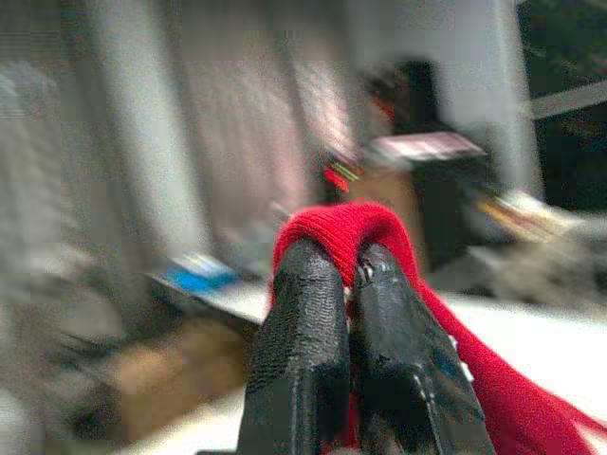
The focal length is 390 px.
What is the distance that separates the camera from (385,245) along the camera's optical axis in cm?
8.9

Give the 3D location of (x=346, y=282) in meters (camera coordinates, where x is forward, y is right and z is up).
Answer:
(0.074, 0.008, -0.011)

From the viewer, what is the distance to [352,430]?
6.6cm

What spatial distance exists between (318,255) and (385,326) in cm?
1.9

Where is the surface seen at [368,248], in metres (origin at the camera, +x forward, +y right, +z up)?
(0.081, 0.013, -0.005)

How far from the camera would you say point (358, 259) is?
0.255 ft

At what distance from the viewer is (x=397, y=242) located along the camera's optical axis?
9.3 cm

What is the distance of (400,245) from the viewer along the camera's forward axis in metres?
0.094

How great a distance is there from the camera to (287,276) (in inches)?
2.83

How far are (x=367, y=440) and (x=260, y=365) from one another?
2.4 cm

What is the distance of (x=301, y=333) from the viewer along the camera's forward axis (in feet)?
0.199

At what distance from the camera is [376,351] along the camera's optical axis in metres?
0.061

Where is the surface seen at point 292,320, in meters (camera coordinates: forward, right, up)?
(0.063, -0.002, -0.016)

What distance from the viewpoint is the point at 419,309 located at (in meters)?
0.068

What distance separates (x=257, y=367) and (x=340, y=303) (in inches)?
0.68
